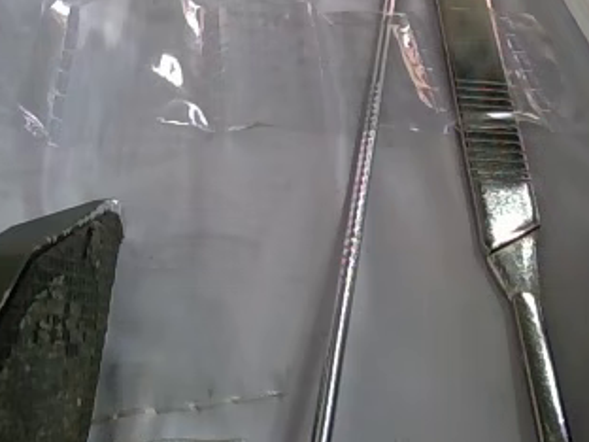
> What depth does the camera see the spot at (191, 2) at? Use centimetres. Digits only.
12.7
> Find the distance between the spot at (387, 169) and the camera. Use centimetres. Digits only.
10.7
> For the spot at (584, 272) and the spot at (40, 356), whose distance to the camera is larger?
spot at (584, 272)
